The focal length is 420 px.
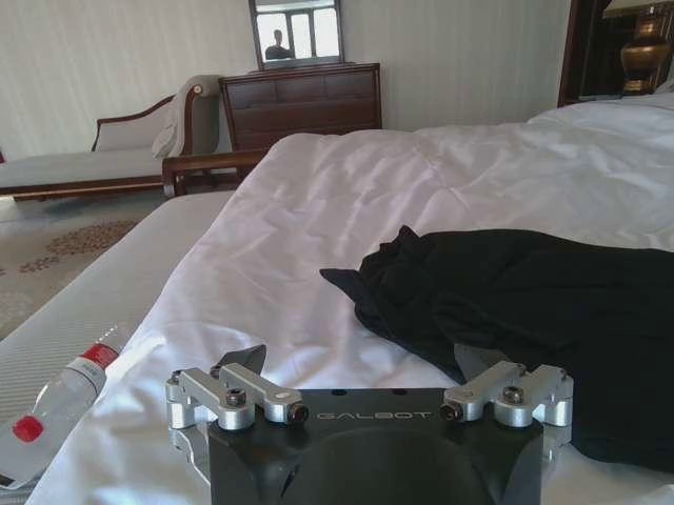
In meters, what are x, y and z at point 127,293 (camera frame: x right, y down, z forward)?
(-0.492, 0.081, 0.963)

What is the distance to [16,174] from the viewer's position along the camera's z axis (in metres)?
3.00

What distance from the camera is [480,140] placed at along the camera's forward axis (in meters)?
1.29

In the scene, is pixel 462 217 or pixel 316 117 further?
pixel 316 117

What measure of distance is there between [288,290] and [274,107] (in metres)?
2.81

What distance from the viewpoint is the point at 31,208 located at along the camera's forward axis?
3.43m

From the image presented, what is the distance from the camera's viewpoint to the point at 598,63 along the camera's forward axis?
324.0 centimetres

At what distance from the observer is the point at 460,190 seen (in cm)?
84.5

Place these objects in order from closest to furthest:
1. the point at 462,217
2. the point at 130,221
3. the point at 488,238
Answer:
1. the point at 488,238
2. the point at 462,217
3. the point at 130,221

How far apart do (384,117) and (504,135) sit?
2351 millimetres

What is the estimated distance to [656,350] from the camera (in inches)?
15.40

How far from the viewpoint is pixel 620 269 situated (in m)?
0.49

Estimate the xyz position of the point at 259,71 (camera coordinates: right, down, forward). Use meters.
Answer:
(-0.636, -1.502, 3.313)

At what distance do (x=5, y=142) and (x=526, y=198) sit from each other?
438.5cm

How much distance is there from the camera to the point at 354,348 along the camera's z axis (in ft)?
1.38

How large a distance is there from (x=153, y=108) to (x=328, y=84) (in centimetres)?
151.5

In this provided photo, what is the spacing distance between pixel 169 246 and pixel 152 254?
0.06m

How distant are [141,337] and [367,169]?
0.79m

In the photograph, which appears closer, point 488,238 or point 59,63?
point 488,238

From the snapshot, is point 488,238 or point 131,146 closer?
point 488,238

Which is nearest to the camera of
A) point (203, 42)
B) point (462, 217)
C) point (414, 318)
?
point (414, 318)

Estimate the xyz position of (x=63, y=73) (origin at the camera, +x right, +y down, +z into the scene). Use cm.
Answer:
(-225.1, -151.6, 336.5)

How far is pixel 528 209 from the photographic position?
0.73 meters
